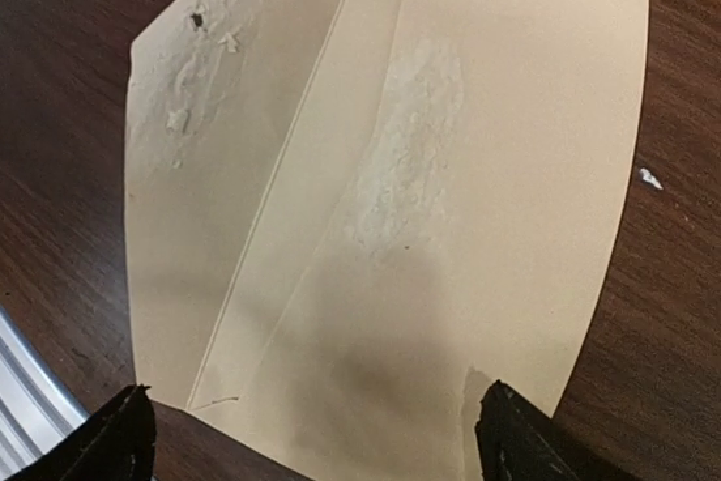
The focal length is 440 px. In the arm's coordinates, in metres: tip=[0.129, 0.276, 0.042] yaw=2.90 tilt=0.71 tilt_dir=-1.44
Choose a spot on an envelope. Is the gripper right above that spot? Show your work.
Envelope: at (383, 111)
Spot straight below the gripper: (351, 386)
Offset right in the picture ≈ 0.014 m
Offset up in the picture ≈ 0.085 m
Picture right, in the arm's axes = (cos(yaw), sin(yaw)) = (cos(2.90), sin(2.90)) = (-0.971, 0.239)
Picture up, in the arm's axes = (-sin(yaw), cos(yaw)) = (-0.239, -0.971)
Move = offset right × picture right + offset up × picture up = 0.014 × (-0.971, 0.239) + 0.085 × (-0.239, -0.971) = (-0.034, -0.079) m
New position = tip + move = (0.129, 0.276) + (-0.034, -0.079) = (0.095, 0.197) m
Distance to move = √((-0.034)² + (-0.079)²) = 0.086 m
Lined up (within 0.02 m)? 0.086 ≥ 0.02, so no
